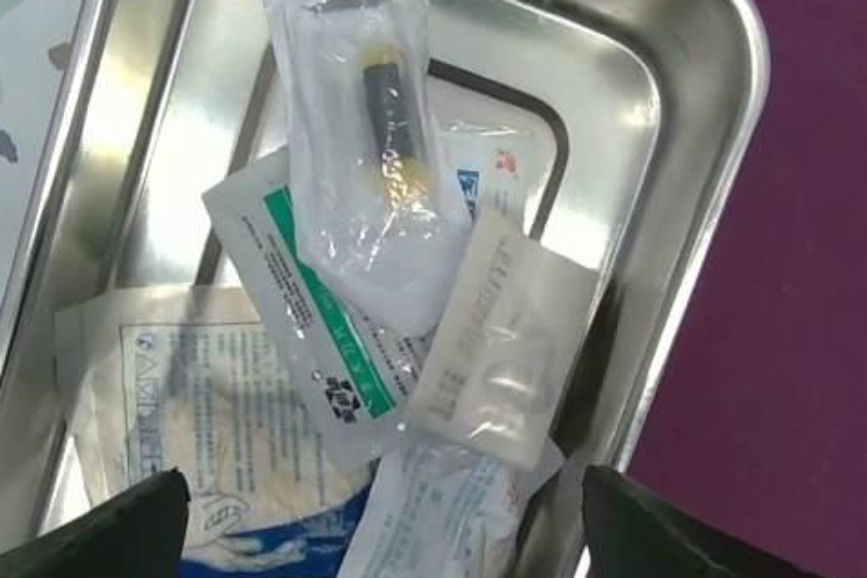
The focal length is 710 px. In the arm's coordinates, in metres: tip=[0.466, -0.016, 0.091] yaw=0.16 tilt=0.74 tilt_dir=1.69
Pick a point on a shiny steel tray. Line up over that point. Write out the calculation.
Shiny steel tray: at (592, 35)
Going straight down, the gripper lands at: (386, 424)
Gap right in the image ≈ 0.060 m
Gap up in the image ≈ 0.115 m
Image right, in the arm's axes = (cos(yaw), sin(yaw)) = (cos(0.16), sin(0.16)) = (0.987, 0.159)
Image up, in the arm's axes = (-sin(yaw), cos(yaw)) = (-0.159, 0.987)
Move = gap right * image right + gap up * image up = 0.060 * (0.987, 0.159) + 0.115 * (-0.159, 0.987) = (0.041, 0.123) m
Goal = tip + move = (0.466, -0.016) + (0.041, 0.123) = (0.507, 0.107) m
Distance to move = sqrt(0.041^2 + 0.123^2) = 0.130 m
Lined up before the move (within 0.02 m)? 0.130 >= 0.02, so no
